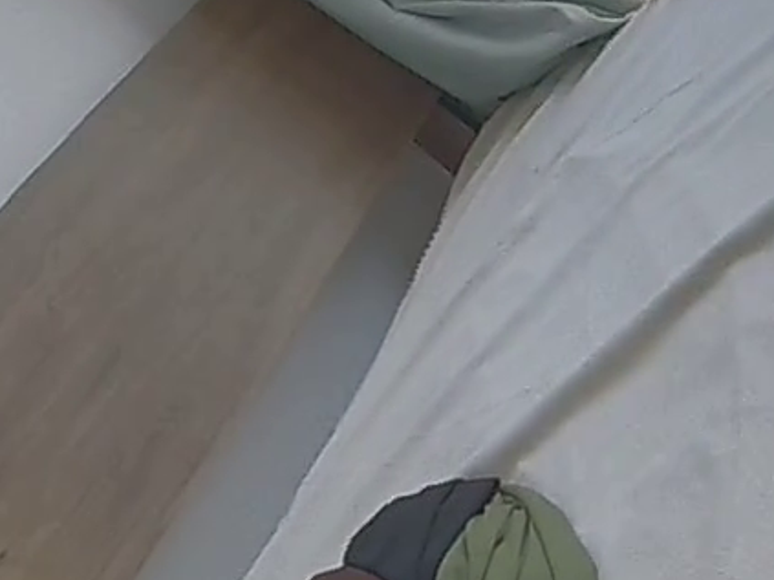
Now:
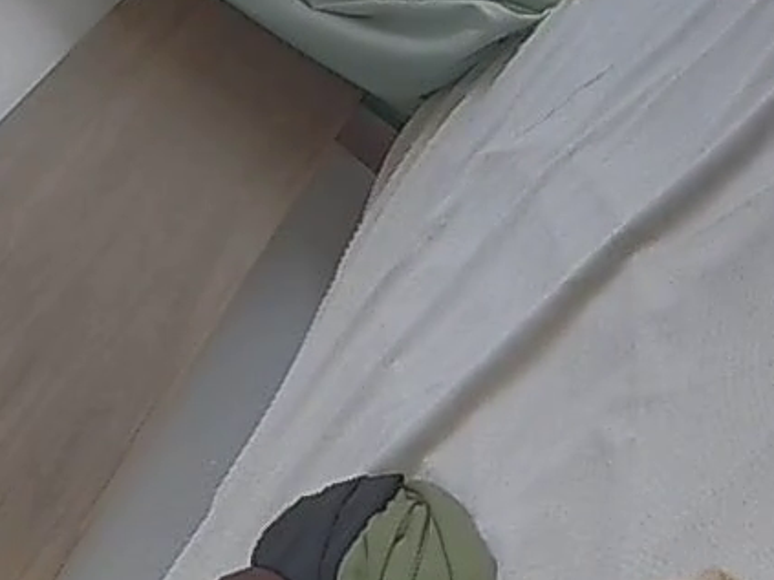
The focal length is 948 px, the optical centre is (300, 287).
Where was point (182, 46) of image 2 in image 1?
[262, 43]
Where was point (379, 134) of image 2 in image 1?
[457, 135]
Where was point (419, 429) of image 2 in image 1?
[513, 433]
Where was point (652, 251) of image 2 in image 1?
[751, 264]
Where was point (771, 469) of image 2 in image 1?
out of view
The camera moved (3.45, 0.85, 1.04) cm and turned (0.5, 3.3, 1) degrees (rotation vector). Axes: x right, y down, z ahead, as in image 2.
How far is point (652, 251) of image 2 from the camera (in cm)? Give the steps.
Match in image 1: (751, 264)
Lens distortion: too large to triangulate
Estimated depth: about 62.1 cm
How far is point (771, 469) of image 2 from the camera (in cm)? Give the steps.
Match in image 1: out of view, so can't triangulate
Estimated depth: about 40.4 cm
